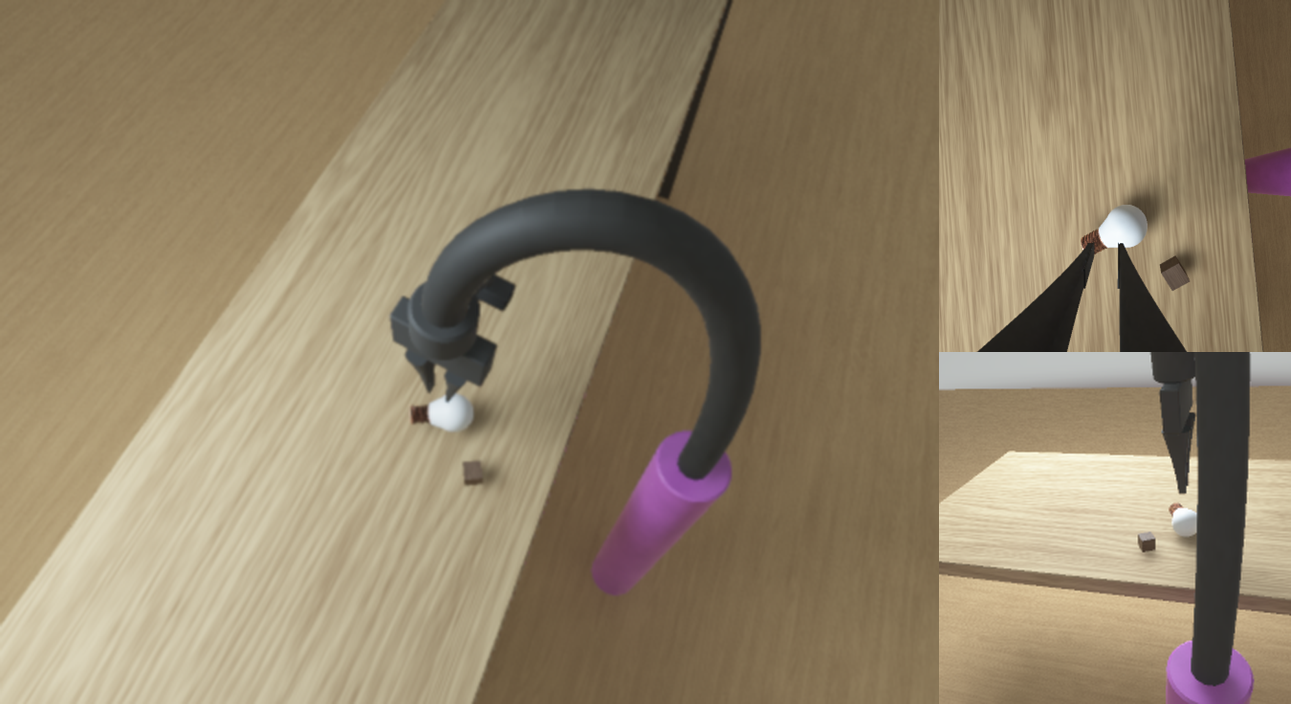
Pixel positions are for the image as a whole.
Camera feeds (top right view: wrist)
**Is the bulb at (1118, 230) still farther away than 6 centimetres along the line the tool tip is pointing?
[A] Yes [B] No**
B

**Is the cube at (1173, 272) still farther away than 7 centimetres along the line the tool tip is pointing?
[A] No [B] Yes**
A

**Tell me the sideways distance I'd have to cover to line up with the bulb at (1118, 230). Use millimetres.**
right: 11 millimetres

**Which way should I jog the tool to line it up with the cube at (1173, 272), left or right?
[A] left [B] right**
B

